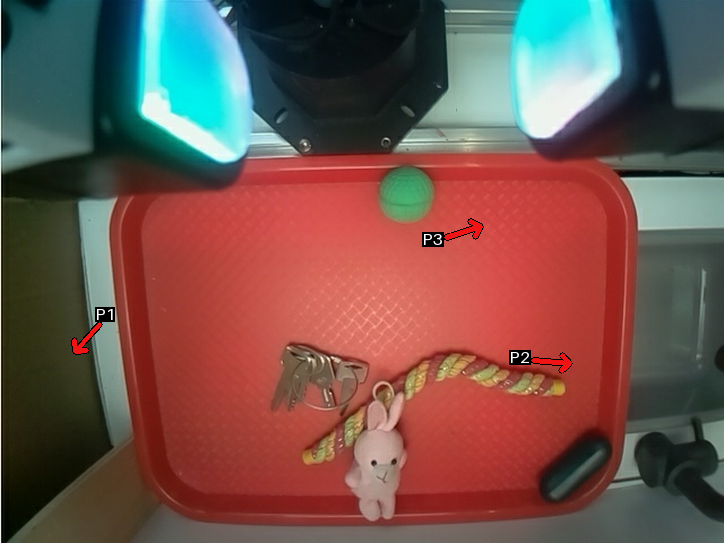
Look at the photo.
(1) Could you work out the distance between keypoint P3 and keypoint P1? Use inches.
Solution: ~13.5 inches
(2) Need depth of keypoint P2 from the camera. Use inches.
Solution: ~11.8 inches
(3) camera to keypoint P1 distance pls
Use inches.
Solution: ~11.3 inches
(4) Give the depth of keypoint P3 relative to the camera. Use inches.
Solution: ~11.4 inches
